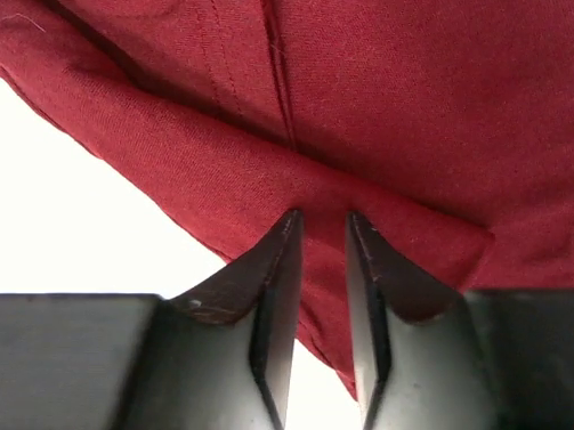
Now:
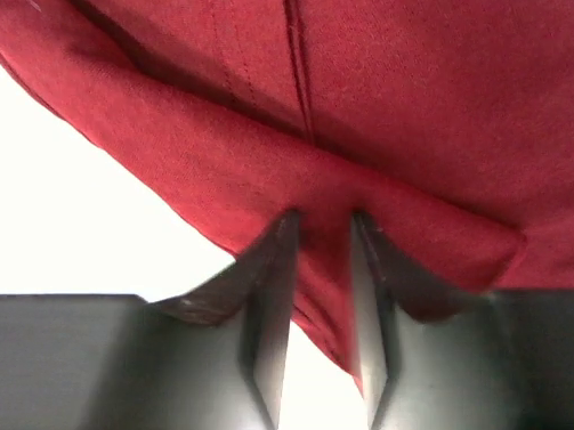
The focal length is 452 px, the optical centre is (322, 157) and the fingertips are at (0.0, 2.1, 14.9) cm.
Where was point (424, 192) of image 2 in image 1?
[398, 194]
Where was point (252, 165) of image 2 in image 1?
[241, 171]
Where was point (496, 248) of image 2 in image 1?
[467, 246]
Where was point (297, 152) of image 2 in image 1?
[281, 158]
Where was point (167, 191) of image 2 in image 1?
[161, 196]
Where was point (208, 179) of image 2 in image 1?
[199, 184]
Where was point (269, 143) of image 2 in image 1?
[255, 150]
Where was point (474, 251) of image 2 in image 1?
[446, 250]
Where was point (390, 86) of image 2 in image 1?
[364, 97]
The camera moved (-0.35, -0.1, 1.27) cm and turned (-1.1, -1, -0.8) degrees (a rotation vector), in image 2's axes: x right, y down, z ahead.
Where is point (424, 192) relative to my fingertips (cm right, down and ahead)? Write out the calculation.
In image 1: (398, 194)
Lens distortion: small
Without the rotation = (398, 194) rotated by (1.1, 1, 0.8) degrees = (406, 186)
Parallax in x = 406 - 424 = -18 px
Pixels from centre = 406 - 322 = 84 px
Depth = (focal length * move right - pixels from centre * move ahead) / parallax = (452 * (-0.35) - 84 * 1.27) / (-18) = (-158.2 - 106.68) / (-18) = -264.88 / (-18) = 14.7 cm
Right of the camera = (x - centre x) * depth / focal length = (424 - 322) * 14.7 / 452 = 3.3 cm
Down from the camera = (y - centre y) * depth / focal length = (192 - 157) * 14.7 / 452 = 1.1 cm
Offset = (right, down, depth) - fingertips = (3.3, 1.1, 14.7) - (0.0, 2.1, 14.9) = (3.3, -1.0, -0.2) cm
Between the fingers? maybe
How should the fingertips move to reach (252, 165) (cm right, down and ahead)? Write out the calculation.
In image 1: (241, 171)
Lens distortion: small
Without the rotation = (241, 171) rotated by (1.1, 1, 0.8) degrees = (249, 161)
Parallax in y = 161 - 165 = -4 px, too small to triangulate
Depth by eye ≈ 13.4 cm
Right of the camera = (x - centre x) * depth / focal length = (252 - 322) * 13.4 / 452 = -2.1 cm
Down from the camera = (y - centre y) * depth / focal length = (165 - 157) * 13.4 / 452 = 0.2 cm
Offset = (right, down, depth) - fingertips = (-2.1, 0.2, 13.4) - (0.0, 2.1, 14.9) = (-2.1, -1.9, -1.5) cm
Between the fingers? no
